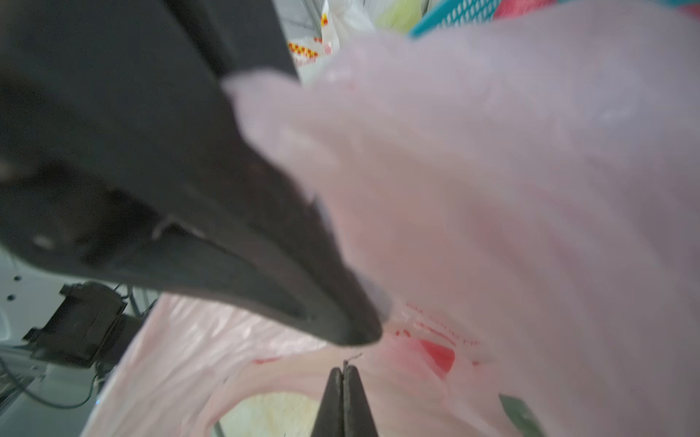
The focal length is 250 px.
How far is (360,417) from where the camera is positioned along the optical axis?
6.7 centimetres

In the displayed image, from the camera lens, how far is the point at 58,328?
0.996ft

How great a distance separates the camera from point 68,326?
1.019 ft

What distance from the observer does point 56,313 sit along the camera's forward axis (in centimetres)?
30.4

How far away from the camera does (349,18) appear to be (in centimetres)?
41.2

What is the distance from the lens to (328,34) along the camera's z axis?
0.42 metres

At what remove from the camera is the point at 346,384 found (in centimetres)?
8.1
